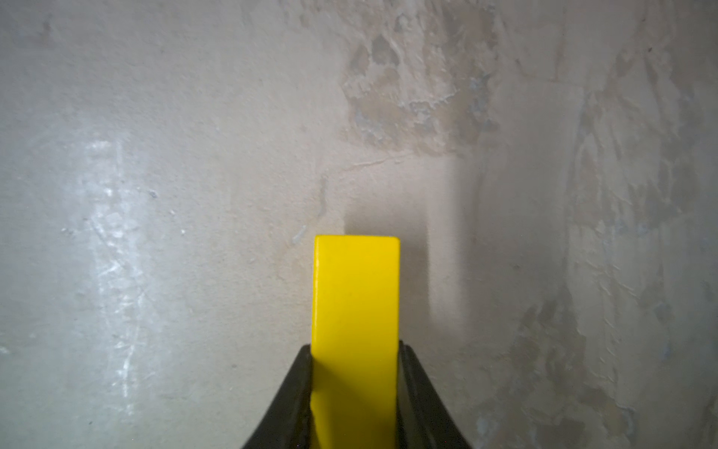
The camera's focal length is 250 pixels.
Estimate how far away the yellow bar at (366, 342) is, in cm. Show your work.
Real size ≈ 3.0 cm
Edges: (311, 341), (398, 343)
Size in pixels = √((398 - 311)² + (343 - 341)²) = 87 px
Distance from the camera = focal length · real size / size in pixels = 250 · 3.0 / 87 = 8.6 cm
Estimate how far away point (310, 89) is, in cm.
11.8
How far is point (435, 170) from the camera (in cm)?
12.9
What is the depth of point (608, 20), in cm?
14.8
